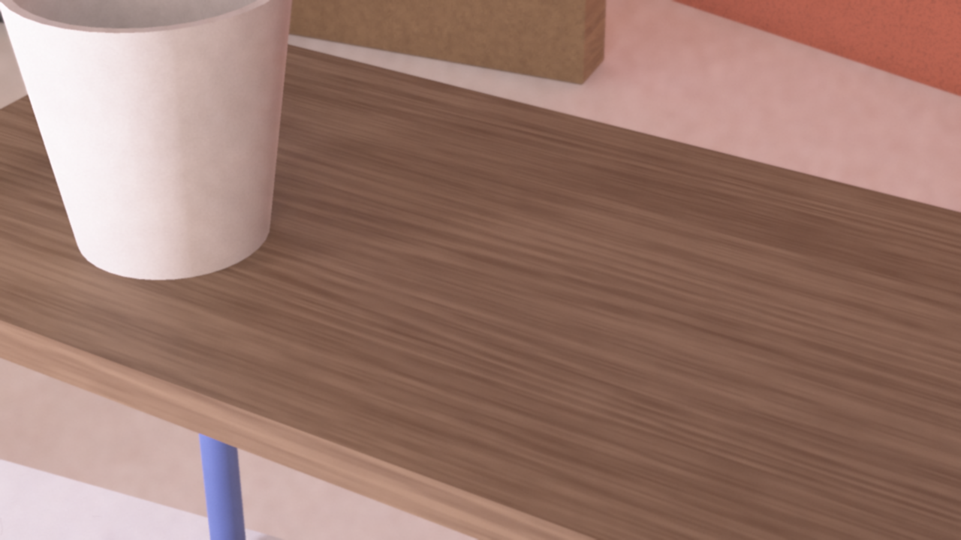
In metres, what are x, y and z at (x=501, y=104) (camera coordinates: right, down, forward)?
(0.007, -0.056, 0.592)

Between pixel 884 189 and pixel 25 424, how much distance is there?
1.228m

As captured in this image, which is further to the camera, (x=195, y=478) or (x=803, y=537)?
(x=195, y=478)

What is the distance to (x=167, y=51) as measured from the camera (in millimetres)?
448

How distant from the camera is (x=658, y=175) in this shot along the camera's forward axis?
0.548m

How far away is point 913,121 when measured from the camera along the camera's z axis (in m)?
2.661

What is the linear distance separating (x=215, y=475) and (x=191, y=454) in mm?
1212

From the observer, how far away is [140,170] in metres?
0.470

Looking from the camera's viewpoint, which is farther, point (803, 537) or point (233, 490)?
point (233, 490)

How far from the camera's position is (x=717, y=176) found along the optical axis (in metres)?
0.547

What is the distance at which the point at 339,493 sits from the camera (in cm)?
188.9

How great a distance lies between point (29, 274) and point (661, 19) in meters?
2.581

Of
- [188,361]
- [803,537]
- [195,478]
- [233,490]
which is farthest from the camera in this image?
[195,478]

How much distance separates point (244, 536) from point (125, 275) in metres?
0.314

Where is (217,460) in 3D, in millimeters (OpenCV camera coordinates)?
(-114, 82, 757)

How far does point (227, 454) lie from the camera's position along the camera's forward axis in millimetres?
757

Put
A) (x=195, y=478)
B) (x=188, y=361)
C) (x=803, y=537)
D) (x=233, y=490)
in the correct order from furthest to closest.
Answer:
(x=195, y=478) → (x=233, y=490) → (x=188, y=361) → (x=803, y=537)

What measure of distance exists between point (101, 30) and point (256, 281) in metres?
0.088

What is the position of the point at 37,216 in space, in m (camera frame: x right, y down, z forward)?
(-0.133, -0.016, 0.526)

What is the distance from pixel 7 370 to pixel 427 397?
1740 millimetres

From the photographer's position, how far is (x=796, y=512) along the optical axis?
405 millimetres

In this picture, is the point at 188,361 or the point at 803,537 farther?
the point at 188,361

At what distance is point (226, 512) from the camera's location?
30.39 inches
